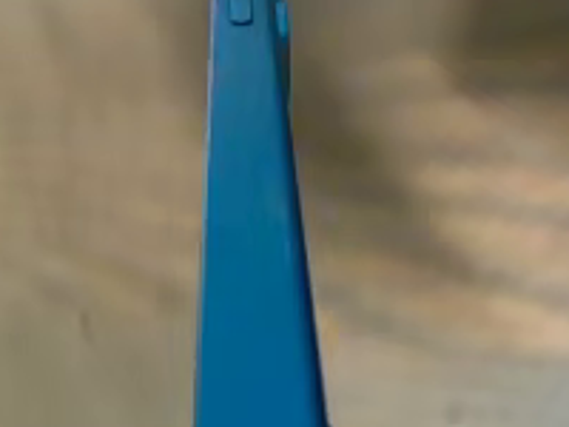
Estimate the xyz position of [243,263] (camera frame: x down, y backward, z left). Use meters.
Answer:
(0.005, -0.093, 0.004)

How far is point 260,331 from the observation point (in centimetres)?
8.6

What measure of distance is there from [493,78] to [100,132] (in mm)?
178

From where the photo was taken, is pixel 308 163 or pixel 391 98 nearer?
pixel 391 98

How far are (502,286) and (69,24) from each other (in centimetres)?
22.8

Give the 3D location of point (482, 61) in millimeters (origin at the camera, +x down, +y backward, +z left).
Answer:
(-36, -221, -47)

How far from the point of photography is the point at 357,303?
0.820ft

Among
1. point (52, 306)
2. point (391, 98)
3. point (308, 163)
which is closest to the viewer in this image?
point (391, 98)

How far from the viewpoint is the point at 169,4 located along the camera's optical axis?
319mm

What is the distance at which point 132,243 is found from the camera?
0.334 meters

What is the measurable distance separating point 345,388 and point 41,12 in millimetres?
226

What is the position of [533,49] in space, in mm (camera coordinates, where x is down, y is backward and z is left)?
(-37, -210, -56)

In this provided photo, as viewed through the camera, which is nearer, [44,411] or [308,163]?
[308,163]

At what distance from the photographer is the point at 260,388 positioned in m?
0.081

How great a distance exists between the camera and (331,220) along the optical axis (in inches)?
10.14

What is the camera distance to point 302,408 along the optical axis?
0.079 meters

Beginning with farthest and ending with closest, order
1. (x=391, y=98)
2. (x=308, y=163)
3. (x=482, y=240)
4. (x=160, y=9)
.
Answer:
(x=160, y=9) → (x=308, y=163) → (x=391, y=98) → (x=482, y=240)

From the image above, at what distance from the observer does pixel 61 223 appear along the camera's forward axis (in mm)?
373

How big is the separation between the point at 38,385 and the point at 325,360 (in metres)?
0.175

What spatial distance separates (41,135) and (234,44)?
281mm

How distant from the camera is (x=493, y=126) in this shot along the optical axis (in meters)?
0.219

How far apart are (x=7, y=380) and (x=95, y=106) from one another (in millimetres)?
138

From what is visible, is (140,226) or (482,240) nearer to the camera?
(482,240)
